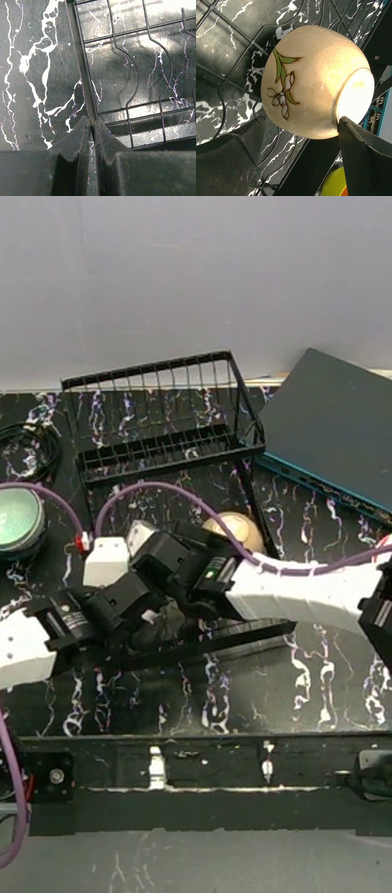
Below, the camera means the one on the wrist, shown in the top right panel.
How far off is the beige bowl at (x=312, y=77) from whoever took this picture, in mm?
126

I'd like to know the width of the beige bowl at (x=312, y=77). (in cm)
10

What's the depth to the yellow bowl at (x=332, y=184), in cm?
34

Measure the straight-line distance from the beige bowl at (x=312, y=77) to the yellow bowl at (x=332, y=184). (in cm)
28

